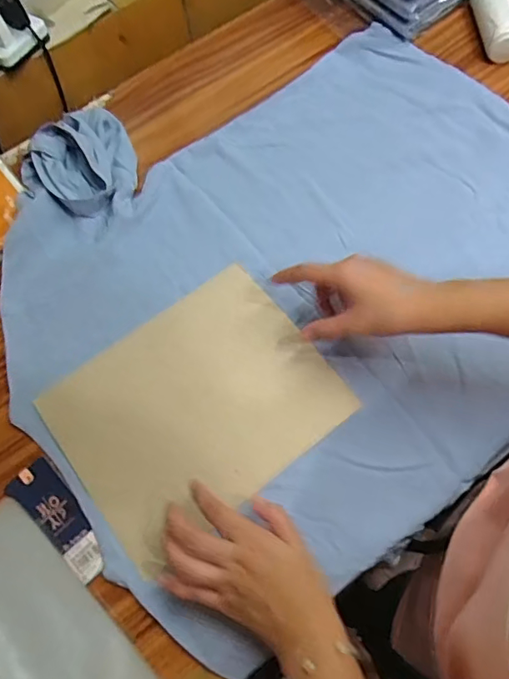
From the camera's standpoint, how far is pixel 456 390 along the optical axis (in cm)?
49.6

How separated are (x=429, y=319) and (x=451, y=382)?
11.8 cm

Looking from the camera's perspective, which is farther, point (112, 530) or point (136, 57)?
point (136, 57)

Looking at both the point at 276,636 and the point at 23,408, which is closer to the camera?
the point at 276,636

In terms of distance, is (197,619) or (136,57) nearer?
(197,619)

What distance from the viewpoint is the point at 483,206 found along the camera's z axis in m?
0.578

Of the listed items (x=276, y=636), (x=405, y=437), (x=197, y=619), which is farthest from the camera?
(x=405, y=437)

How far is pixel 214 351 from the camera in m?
0.514

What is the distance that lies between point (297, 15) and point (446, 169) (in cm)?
30.1

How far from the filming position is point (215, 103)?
654 millimetres

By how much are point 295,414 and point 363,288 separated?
143 millimetres

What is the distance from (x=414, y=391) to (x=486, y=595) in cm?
25.0

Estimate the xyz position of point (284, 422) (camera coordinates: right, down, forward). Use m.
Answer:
(0.028, 0.080, 0.492)

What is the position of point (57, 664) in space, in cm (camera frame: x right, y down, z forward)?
(-16.9, 27.8, 43.7)

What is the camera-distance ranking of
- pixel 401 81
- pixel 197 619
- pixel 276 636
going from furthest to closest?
pixel 401 81, pixel 197 619, pixel 276 636

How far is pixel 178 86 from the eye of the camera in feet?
2.142

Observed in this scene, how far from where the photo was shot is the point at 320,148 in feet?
2.000

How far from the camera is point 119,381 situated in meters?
0.506

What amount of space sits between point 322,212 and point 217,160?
0.141m

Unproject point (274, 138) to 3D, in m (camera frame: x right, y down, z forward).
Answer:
(0.025, -0.241, 0.614)

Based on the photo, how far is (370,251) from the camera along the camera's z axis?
1.855ft

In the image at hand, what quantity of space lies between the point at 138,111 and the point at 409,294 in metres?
0.421

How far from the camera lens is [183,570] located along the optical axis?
1.298ft
